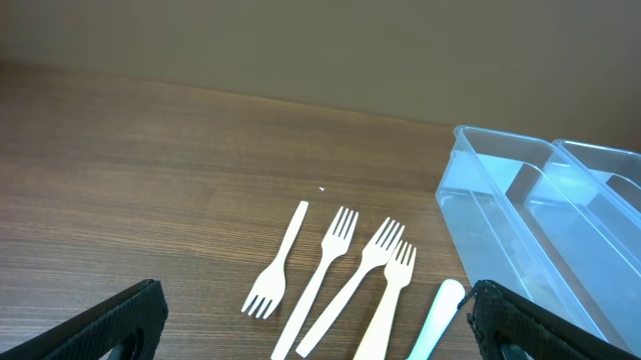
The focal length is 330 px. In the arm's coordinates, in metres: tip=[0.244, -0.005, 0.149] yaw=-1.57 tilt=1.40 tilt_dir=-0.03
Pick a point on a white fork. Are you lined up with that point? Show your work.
White fork: at (379, 248)
Going straight down, the gripper lands: below the image
Error right in the image ≈ 0.090 m
Error up in the image ≈ 0.176 m
Image right, in the arm's axes = (cos(yaw), sin(yaw)) = (cos(-1.57), sin(-1.57)) = (0.001, -1.000)
Image up, in the arm's axes = (-sin(yaw), cos(yaw)) = (1.000, 0.001)
Move = error right × image right + error up × image up = 0.090 × (0.001, -1.000) + 0.176 × (1.000, 0.001) = (0.176, -0.090) m
Target = tip + move = (0.244, -0.005) + (0.176, -0.090) = (0.420, -0.095) m
Distance to move = √(0.176² + (-0.090)²) = 0.198 m
Lined up (within 0.02 m)? 0.198 ≥ 0.02, so no
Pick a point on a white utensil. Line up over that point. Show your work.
White utensil: at (267, 290)
Going straight down, the gripper lands: below the image
Error right in the image ≈ -0.017 m
Error up in the image ≈ 0.111 m
Image right, in the arm's axes = (cos(yaw), sin(yaw)) = (cos(-1.57), sin(-1.57)) = (0.001, -1.000)
Image up, in the arm's axes = (-sin(yaw), cos(yaw)) = (1.000, 0.001)
Move = error right × image right + error up × image up = -0.017 × (0.001, -1.000) + 0.111 × (1.000, 0.001) = (0.111, 0.017) m
Target = tip + move = (0.244, -0.005) + (0.111, 0.017) = (0.355, 0.012) m
Distance to move = √(0.111² + 0.017²) = 0.112 m
Lined up already (within 0.02 m)? 0.112 ≥ 0.02, so no
